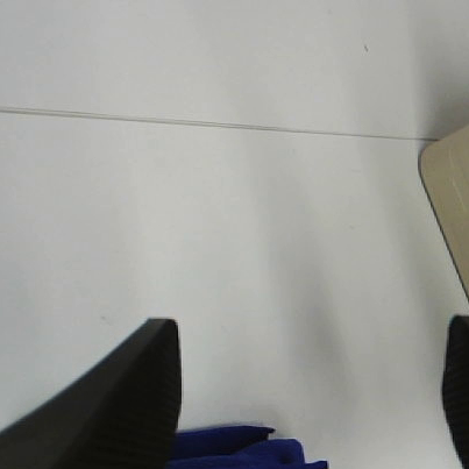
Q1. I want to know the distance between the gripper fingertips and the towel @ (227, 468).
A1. around 27.1 centimetres

